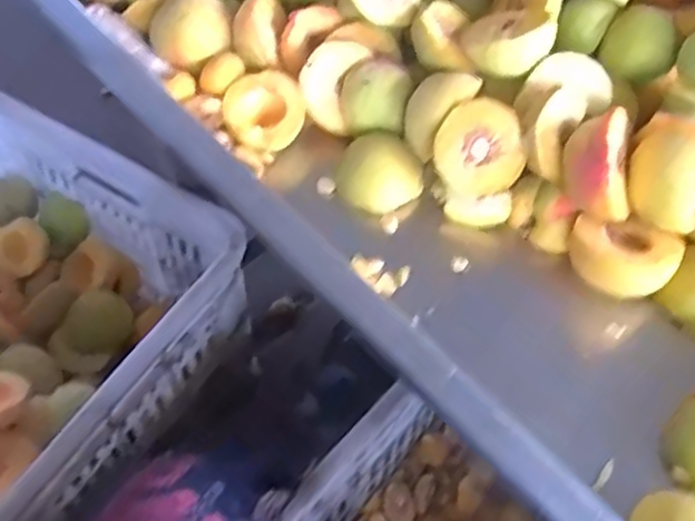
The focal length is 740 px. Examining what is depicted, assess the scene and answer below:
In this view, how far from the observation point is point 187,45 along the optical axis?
1.750 feet

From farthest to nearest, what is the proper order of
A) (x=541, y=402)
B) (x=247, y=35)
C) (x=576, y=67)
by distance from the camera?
(x=247, y=35)
(x=576, y=67)
(x=541, y=402)

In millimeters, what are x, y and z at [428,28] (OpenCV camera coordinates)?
(56, -160, 499)

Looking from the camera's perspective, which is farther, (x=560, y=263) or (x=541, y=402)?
(x=560, y=263)

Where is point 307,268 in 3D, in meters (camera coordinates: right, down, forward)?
(-0.022, 0.005, 0.424)

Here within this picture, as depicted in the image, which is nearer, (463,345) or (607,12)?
(463,345)

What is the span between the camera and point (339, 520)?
601 millimetres

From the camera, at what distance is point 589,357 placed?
0.439 meters

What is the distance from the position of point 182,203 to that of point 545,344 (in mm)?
368

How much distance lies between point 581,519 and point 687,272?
0.179m

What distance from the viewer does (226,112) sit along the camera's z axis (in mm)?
510

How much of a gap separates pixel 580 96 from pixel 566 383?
183mm

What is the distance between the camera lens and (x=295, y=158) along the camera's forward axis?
1.753ft

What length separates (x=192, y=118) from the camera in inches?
20.05

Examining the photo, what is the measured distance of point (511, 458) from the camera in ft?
1.165

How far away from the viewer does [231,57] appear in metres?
0.536

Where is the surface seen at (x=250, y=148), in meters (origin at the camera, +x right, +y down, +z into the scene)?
(-0.066, -0.077, 0.506)

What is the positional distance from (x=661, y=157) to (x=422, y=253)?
0.158 meters

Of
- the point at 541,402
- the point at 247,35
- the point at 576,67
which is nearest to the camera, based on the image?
the point at 541,402

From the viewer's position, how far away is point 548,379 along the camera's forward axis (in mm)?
432

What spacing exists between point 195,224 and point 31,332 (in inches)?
7.67

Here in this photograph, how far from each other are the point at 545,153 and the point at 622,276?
89 millimetres
